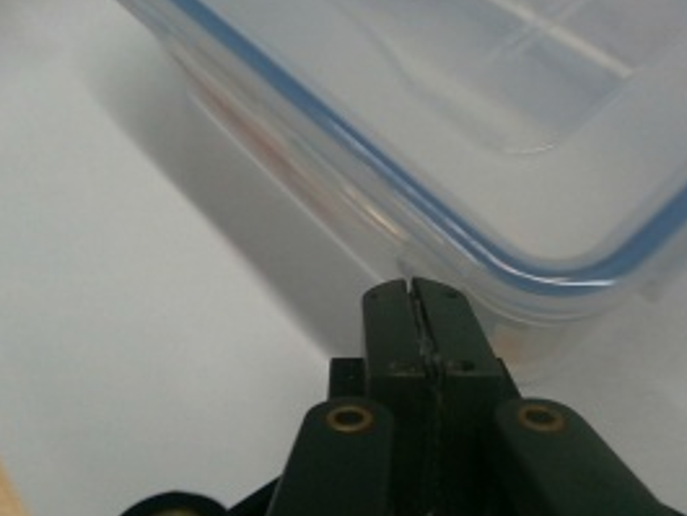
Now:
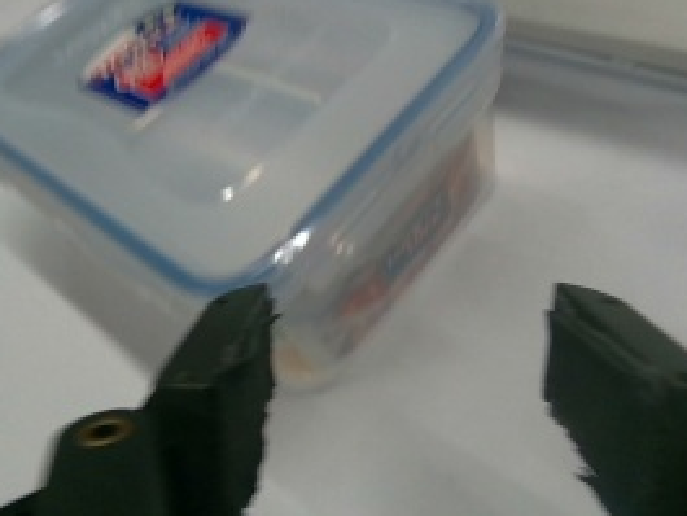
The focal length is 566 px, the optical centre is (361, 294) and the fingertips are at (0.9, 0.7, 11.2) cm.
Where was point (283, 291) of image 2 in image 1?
[615, 297]
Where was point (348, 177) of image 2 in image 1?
out of view
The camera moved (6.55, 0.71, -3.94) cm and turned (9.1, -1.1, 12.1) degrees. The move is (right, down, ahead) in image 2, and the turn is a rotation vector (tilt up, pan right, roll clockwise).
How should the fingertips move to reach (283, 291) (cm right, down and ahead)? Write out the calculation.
Same point in image 1: (615, 297)
Lens distortion: small
Corrected for the turn = (615, 297) rotated by (-9.1, 1.1, -12.1) degrees = (634, 332)
Disparity in x = 634 - 283 = 351 px
Pixels from centre = 634 - 361 = 273 px
Depth = (focal length * move right - pixels from centre * move ahead) / disparity = (566 * 6.55 - 273 * (-3.94)) / 351 = (3707.3 - (-1075.62)) / 351 = 4782.92 / 351 = 13.6 cm
Right of the camera = (x - centre x) * depth / focal length = (283 - 361) * 13.6 / 566 = -1.9 cm
Down from the camera = (y - centre y) * depth / focal length = (291 - 294) * 13.6 / 566 = -0.1 cm
Offset = (right, down, depth) - fingertips = (-1.9, -0.1, 13.6) - (0.9, 0.7, 11.2) = (-2.8, -0.8, 2.4) cm
Is that point where the fingertips would close? no
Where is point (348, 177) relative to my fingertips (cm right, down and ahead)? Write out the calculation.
Same point in image 1: out of view, so can't triangulate
Depth: about 14.3 cm
Right of the camera = (x - centre x) * depth / focal length = (348 - 361) * 14.3 / 566 = -0.3 cm
Down from the camera = (y - centre y) * depth / focal length = (177 - 294) * 14.3 / 566 = -3.0 cm
Offset = (right, down, depth) - fingertips = (-0.3, -3.0, 14.3) - (0.9, 0.7, 11.2) = (-1.2, -3.7, 3.1) cm
Is that point where the fingertips would close? no
